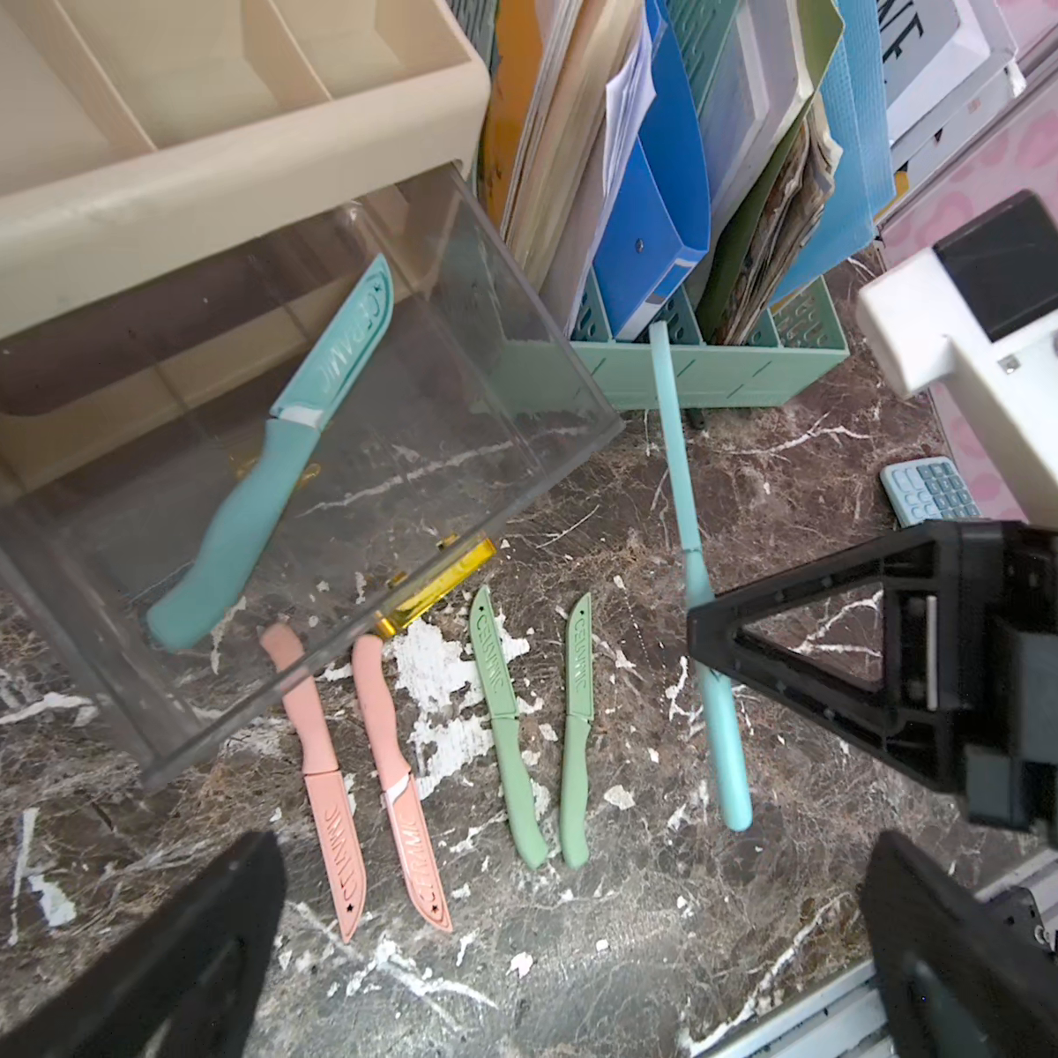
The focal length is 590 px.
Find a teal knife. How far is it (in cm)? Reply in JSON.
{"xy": [182, 619], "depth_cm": 19.4}
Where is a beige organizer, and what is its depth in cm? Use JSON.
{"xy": [0, 160], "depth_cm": 15.7}
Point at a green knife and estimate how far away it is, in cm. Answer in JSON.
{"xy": [488, 644], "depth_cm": 40.4}
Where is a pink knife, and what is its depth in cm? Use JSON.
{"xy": [329, 802], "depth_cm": 34.0}
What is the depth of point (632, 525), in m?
0.48
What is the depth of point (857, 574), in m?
0.17
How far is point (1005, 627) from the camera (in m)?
0.14
